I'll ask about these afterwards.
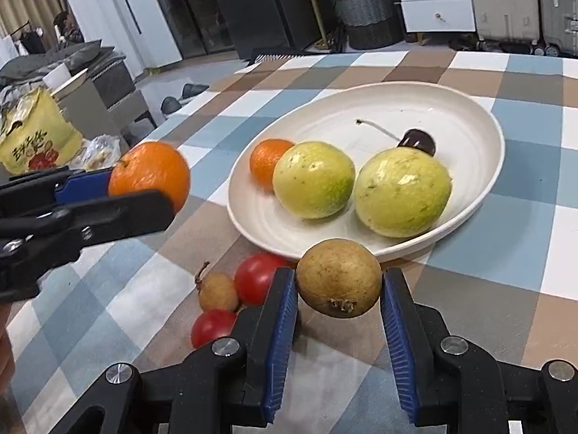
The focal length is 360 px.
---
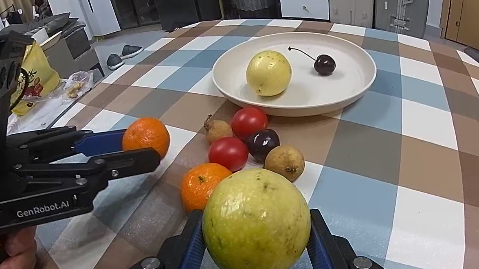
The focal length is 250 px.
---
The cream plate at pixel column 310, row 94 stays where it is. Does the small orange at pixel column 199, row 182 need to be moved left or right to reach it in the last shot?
right

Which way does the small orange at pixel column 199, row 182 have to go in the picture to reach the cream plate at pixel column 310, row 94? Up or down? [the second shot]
up

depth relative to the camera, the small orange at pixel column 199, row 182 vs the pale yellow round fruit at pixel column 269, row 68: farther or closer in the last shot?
closer

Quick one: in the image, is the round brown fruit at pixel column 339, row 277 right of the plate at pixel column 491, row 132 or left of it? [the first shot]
left

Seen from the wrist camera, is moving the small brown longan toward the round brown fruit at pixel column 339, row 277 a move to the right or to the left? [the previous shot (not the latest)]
right

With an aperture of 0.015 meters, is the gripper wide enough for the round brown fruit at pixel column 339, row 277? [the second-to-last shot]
No

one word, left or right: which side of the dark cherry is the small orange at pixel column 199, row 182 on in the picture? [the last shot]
left

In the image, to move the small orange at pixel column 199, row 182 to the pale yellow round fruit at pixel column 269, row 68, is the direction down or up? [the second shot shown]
up

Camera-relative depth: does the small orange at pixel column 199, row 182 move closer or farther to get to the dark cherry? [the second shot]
farther

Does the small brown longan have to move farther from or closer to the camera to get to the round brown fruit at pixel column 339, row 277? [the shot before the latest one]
closer

